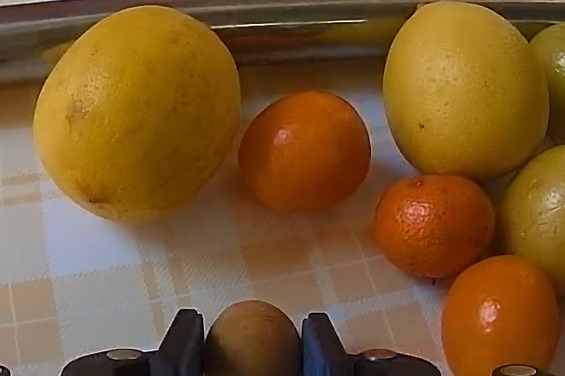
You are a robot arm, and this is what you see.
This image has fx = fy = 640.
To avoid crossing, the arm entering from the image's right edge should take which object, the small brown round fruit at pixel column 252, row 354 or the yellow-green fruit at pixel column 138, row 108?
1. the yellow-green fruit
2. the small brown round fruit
2

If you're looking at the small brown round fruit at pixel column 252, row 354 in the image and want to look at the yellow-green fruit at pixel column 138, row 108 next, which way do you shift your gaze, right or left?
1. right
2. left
2

